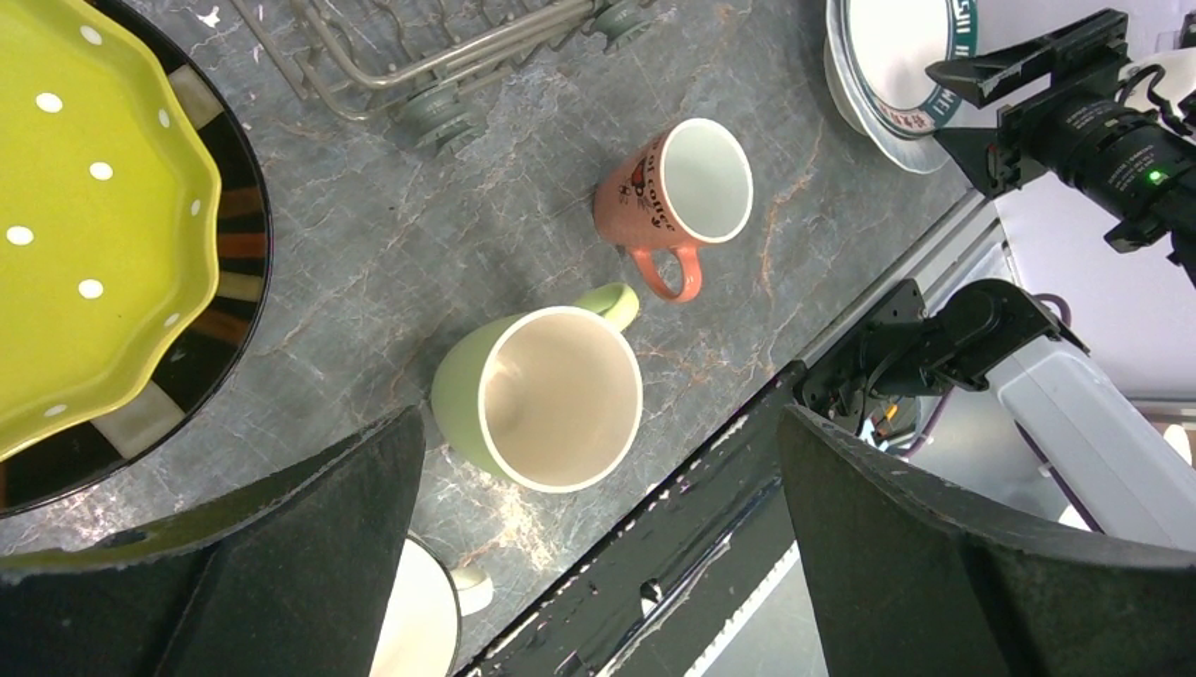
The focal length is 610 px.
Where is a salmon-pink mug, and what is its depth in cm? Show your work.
Pixel: (696, 200)
Endpoints: (631, 256), (742, 151)
Apparent span = sqrt((742 - 631)**2 + (256 - 151)**2) = 153 px
Actual span ~ 9.0 cm
Depth = focal length * actual span / apparent span = 610 * 9.0 / 153 = 35.9 cm
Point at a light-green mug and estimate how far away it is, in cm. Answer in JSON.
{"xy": [538, 384], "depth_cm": 34.4}
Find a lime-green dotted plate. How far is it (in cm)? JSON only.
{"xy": [110, 177], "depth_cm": 24.2}
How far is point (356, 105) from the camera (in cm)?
32.0
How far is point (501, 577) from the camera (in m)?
0.35
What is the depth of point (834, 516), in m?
0.11
